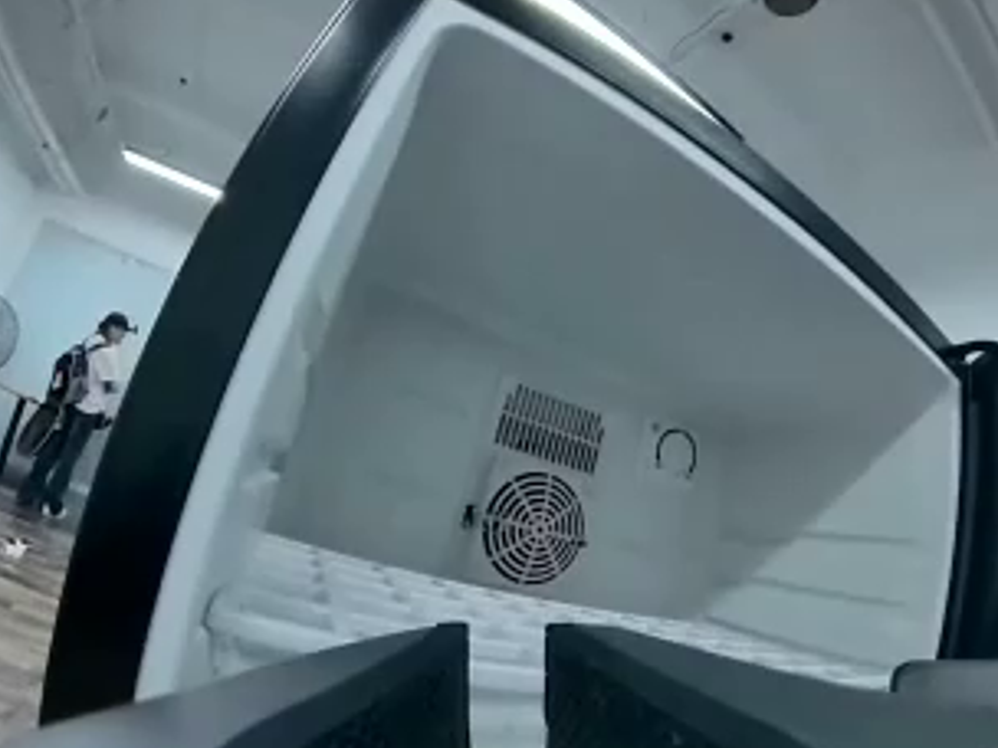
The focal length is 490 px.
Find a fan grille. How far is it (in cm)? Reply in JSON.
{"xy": [536, 536], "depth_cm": 33.7}
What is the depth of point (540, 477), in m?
0.345
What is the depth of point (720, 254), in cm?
21.2
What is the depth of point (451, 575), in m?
0.308
